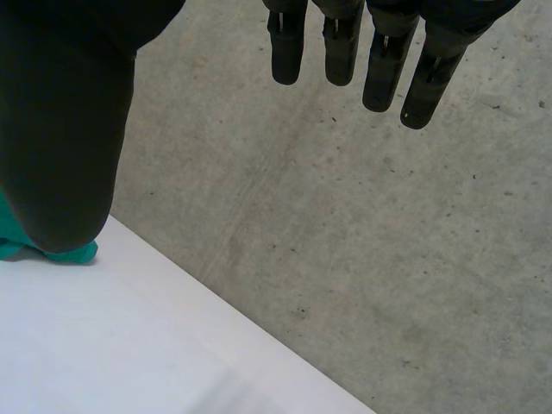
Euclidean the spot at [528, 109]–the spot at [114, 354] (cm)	71.3
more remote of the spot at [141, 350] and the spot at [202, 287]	spot at [202, 287]
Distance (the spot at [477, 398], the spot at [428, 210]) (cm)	32.3
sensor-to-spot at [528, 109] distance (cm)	55.4
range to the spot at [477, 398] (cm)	56.0
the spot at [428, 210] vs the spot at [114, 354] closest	spot at [114, 354]
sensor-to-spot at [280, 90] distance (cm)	68.8
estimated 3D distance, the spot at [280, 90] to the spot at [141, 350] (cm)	52.2
